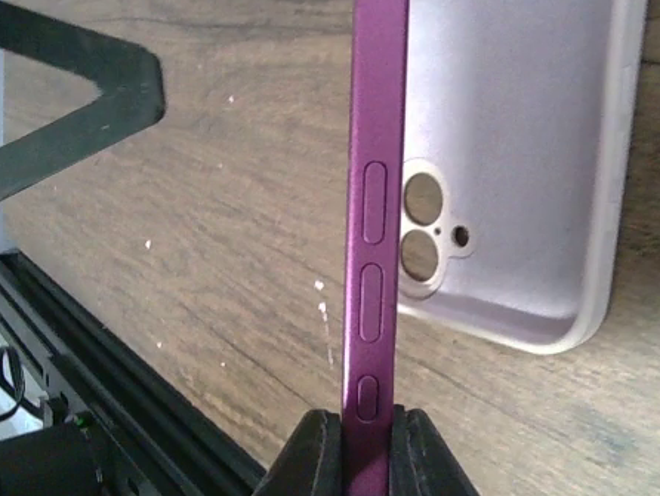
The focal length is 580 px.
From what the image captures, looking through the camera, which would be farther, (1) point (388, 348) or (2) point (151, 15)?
(2) point (151, 15)

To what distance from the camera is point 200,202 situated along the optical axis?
0.902ft

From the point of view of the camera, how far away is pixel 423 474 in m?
0.07

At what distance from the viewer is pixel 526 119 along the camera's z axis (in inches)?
5.93

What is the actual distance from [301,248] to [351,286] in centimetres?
14.3

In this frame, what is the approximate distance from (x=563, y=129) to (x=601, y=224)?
0.085 feet

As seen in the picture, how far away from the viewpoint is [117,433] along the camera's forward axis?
353mm

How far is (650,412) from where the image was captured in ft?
0.44

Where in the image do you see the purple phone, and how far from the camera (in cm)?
(373, 178), 7.9 cm

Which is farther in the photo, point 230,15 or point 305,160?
point 230,15

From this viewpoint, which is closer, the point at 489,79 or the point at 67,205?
the point at 489,79

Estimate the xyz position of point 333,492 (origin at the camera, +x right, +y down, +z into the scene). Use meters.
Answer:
(0.001, 0.031, 0.073)

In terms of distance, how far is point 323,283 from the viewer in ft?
0.71

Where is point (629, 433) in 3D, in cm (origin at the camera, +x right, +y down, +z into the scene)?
(7.3, 4.5, 13.7)

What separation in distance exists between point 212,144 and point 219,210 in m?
0.03

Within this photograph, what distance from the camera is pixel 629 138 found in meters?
0.13

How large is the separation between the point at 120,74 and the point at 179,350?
7.82 inches

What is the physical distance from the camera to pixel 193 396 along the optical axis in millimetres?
295

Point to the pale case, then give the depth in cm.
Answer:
(521, 74), 15.0 cm
